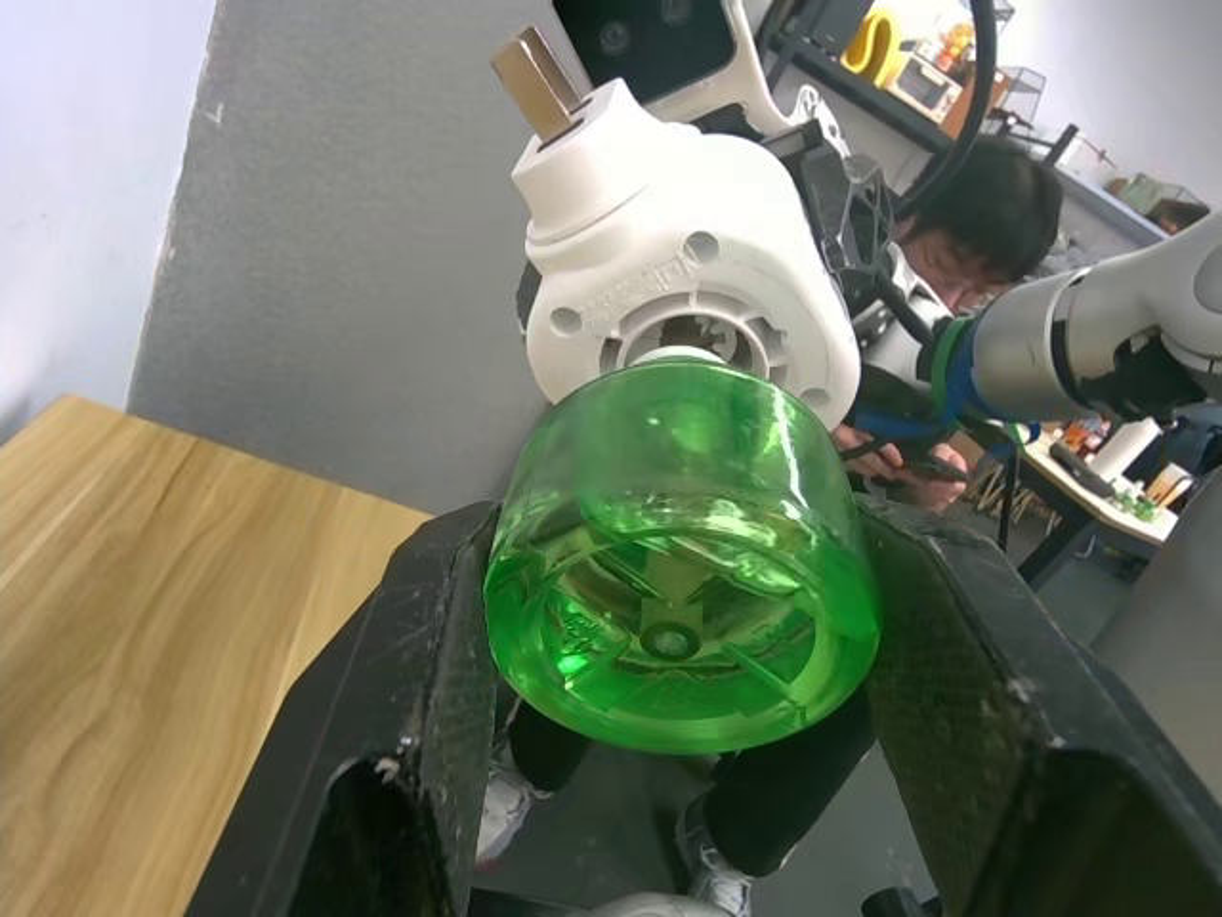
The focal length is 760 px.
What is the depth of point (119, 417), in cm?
51.0
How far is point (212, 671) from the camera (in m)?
0.39
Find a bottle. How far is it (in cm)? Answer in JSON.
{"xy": [676, 553], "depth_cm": 8.0}
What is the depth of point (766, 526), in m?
0.08
